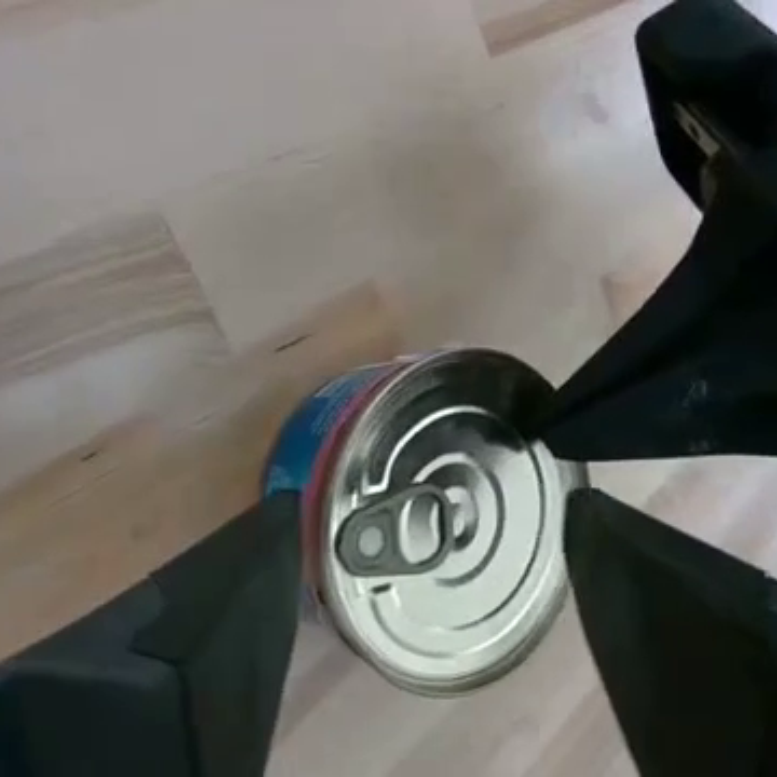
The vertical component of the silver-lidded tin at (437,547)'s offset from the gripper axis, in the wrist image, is 39 millimetres down.
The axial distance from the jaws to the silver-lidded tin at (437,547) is 53 millimetres.
